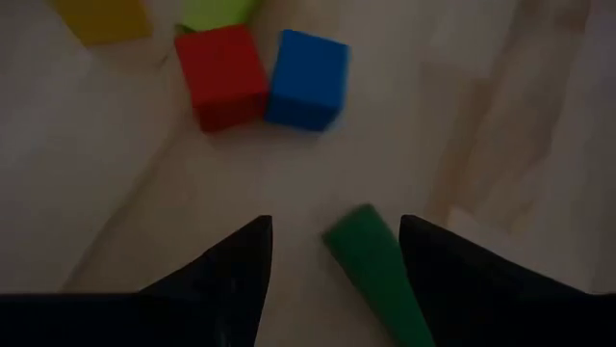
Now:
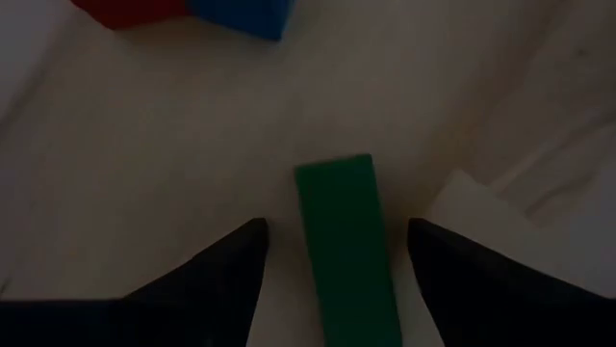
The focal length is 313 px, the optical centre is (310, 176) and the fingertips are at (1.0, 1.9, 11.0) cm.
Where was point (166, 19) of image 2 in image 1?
[244, 125]
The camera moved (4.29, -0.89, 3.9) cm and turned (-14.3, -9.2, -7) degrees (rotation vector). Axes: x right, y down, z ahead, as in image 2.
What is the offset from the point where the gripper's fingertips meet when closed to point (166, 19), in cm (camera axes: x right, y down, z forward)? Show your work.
Same point in image 1: (244, 125)
Lens distortion: small
With the camera's turn undone = (244, 125) rotated by (14.3, 9.2, 7) degrees = (304, 36)
Parallax in x = 304 - 166 = 138 px
Pixels from centre = 304 - 310 = -6 px
Depth = (focal length * move right - pixels from centre * move ahead) / parallax = (313 * 4.29 - (-6) * 3.9) / 138 = (1342.77 - (-23.4)) / 138 = 1366.17 / 138 = 9.9 cm
Right of the camera = (x - centre x) * depth / focal length = (166 - 310) * 9.9 / 313 = -4.6 cm
Down from the camera = (y - centre y) * depth / focal length = (19 - 176) * 9.9 / 313 = -5.0 cm
From the fingertips = (right, down, depth) - fingertips = (-4.6, -5.0, 9.9) - (1.0, 1.9, 11.0) = (-5.6, -6.9, -1.1) cm
Is that point where the fingertips would close? no
